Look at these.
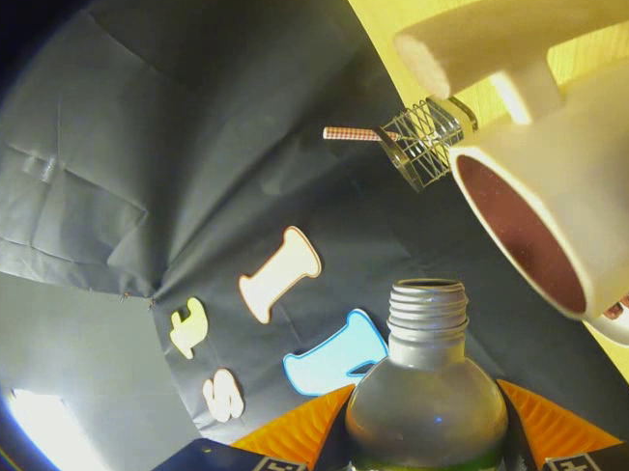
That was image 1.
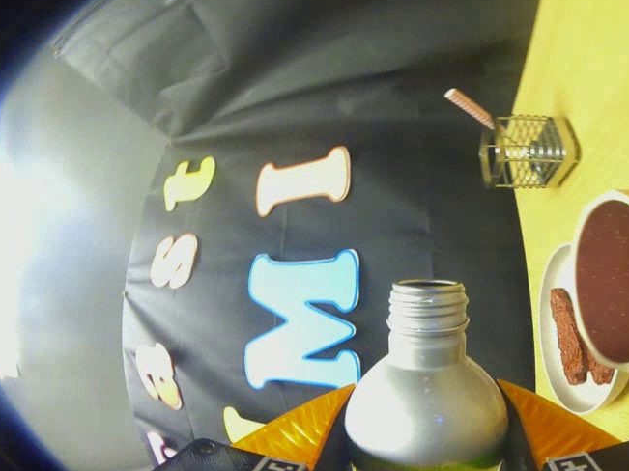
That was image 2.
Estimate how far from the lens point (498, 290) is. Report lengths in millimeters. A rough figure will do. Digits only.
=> 509
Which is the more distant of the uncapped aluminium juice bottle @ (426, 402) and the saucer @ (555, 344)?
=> saucer
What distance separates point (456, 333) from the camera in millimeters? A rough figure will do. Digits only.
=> 95
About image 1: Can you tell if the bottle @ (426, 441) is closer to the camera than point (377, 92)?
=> Yes.
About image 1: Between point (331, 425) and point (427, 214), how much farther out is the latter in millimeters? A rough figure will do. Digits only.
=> 527
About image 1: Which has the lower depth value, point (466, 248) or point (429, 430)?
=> point (429, 430)
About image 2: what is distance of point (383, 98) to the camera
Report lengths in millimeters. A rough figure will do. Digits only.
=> 805
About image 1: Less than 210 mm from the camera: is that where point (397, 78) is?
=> No.
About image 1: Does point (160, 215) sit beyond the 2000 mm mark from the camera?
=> No.
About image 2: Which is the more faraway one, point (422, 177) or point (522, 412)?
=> point (422, 177)
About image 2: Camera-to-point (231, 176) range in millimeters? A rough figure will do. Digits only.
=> 982
